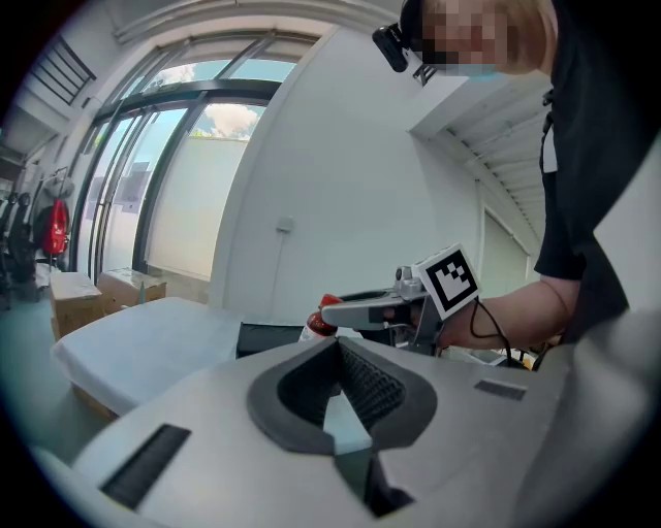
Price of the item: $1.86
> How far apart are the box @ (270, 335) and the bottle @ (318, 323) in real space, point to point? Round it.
33 centimetres
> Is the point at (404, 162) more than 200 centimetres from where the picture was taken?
No
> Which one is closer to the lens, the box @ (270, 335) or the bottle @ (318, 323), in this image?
The bottle
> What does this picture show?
It shows a person using a hand-held gripper with a square marker on it in a bright white room with tall windows, seen from a camera on another gripper.
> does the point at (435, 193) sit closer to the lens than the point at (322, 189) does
No
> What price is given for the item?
The item's price is $1.86.
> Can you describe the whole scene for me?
A person in a dark short-sleeved top leans over from the right, holding a gripper device with a black-and-white square marker on it, next to an item with a red top. The gripper carrying the camera fills the foreground, with a pale covered surface to the left. Behind are white walls, tall dark-framed windows and some cardboard boxes on the floor.
